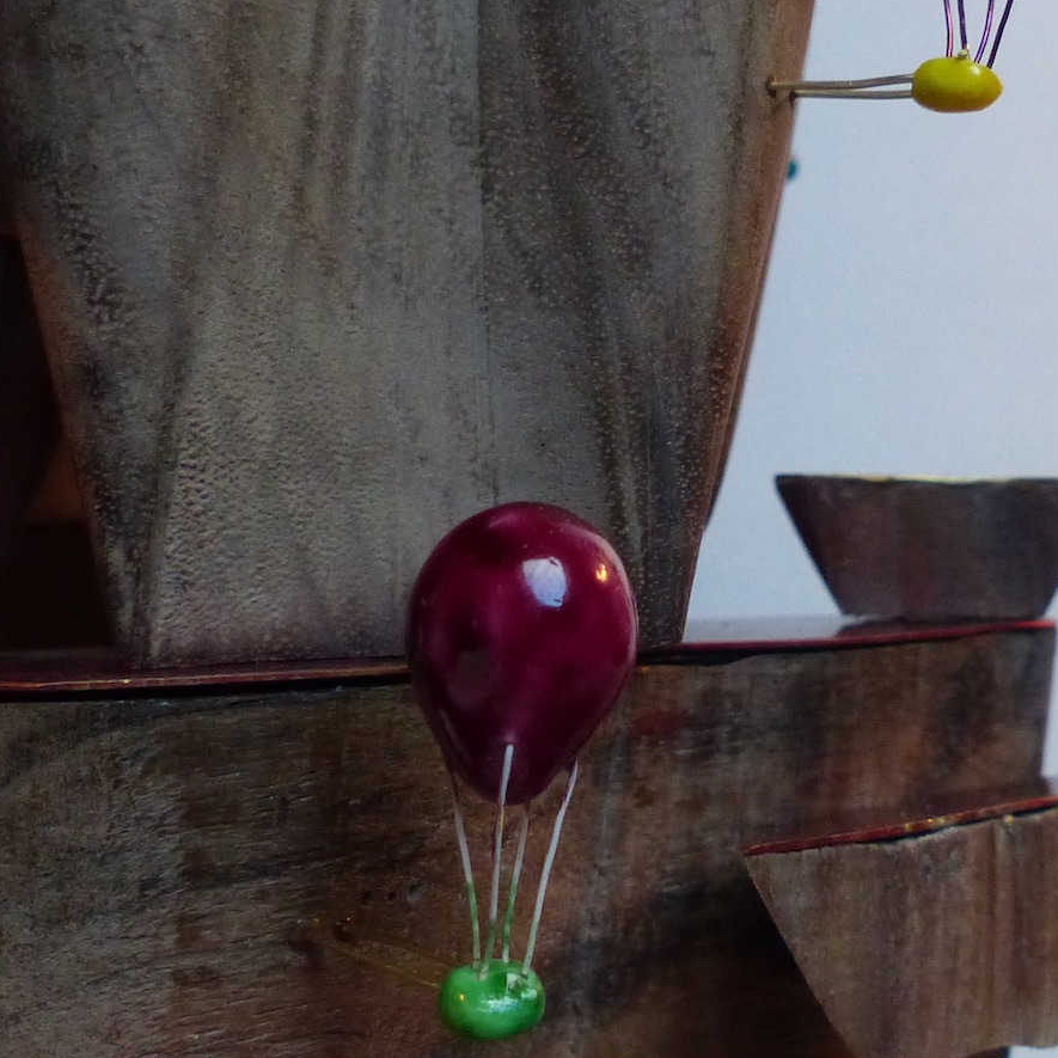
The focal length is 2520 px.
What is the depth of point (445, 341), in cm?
32.0
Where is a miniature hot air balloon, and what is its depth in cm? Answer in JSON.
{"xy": [514, 711], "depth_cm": 27.3}
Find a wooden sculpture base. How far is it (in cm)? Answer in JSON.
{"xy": [341, 899], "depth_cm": 30.1}
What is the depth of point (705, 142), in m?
0.317
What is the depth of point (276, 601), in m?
0.309
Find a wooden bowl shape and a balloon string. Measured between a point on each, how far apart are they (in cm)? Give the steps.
Wooden bowl shape: at (381, 164), depth ≈ 31.5 cm
Balloon string: at (550, 866), depth ≈ 31.4 cm
Gap across the image ≈ 9.0 cm
Depth gap = 31.5 − 31.4 = 0.1 cm
Straight-line distance = √(gap across the image² + depth gap²) = √(9.0² + 0.1²) = 9.0 cm
